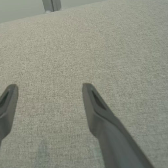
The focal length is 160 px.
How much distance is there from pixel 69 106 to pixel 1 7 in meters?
0.669

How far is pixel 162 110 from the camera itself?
0.159 meters

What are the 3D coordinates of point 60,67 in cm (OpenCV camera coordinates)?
(-2.9, -2.0, 20.0)

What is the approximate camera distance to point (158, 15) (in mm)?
269

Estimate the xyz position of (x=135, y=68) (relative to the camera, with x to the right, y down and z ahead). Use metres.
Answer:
(0.054, -0.017, 0.192)

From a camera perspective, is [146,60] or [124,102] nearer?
[124,102]

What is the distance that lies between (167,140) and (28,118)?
117 mm

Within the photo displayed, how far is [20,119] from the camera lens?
15.4cm

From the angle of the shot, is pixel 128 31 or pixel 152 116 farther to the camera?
pixel 128 31

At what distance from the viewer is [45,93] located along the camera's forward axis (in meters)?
0.173

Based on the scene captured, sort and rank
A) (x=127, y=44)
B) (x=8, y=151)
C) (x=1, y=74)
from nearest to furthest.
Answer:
(x=8, y=151) < (x=1, y=74) < (x=127, y=44)

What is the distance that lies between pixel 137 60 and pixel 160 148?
0.097 meters

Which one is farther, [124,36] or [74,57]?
[124,36]

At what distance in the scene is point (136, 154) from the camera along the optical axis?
69 mm

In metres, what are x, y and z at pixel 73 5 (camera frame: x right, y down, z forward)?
(-0.042, -0.328, 0.670)

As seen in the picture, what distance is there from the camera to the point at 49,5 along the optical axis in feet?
2.162

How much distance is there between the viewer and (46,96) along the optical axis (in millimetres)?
171

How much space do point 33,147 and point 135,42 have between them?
6.90 inches

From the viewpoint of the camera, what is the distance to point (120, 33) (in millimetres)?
242

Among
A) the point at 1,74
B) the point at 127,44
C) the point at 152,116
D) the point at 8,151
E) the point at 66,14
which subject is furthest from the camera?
the point at 66,14

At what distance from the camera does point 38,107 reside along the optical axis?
0.162 meters

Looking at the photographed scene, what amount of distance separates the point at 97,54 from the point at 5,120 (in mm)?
158

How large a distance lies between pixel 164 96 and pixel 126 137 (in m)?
0.106
